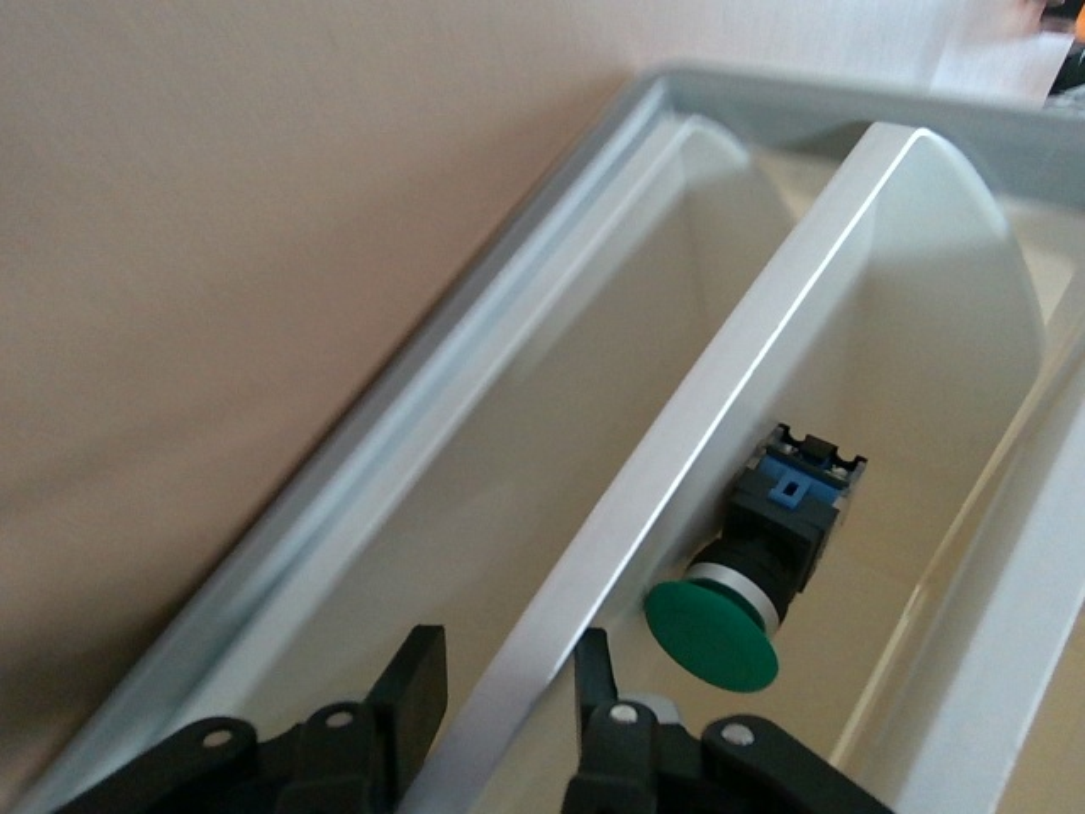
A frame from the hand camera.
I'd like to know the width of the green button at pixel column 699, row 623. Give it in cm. 3.8
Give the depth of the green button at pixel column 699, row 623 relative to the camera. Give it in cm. 17.6
